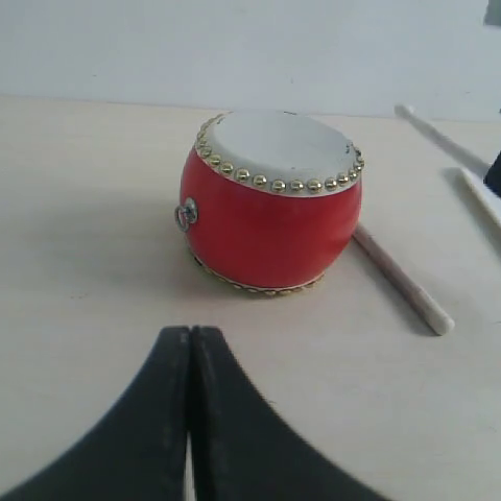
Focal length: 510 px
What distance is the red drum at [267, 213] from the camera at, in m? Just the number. 0.345
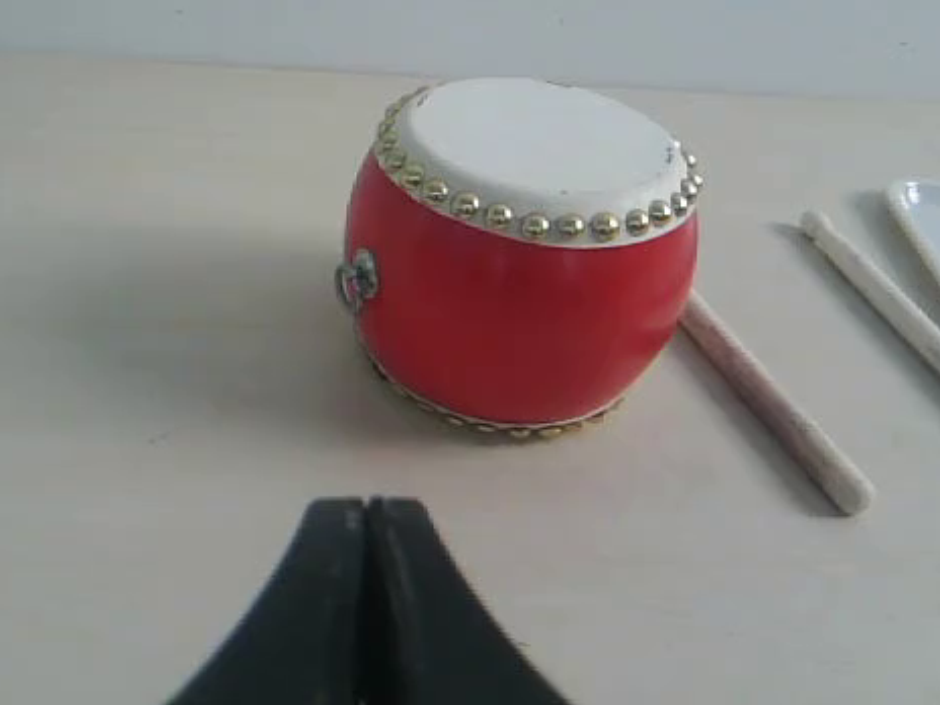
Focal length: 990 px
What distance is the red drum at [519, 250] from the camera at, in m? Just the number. 0.341
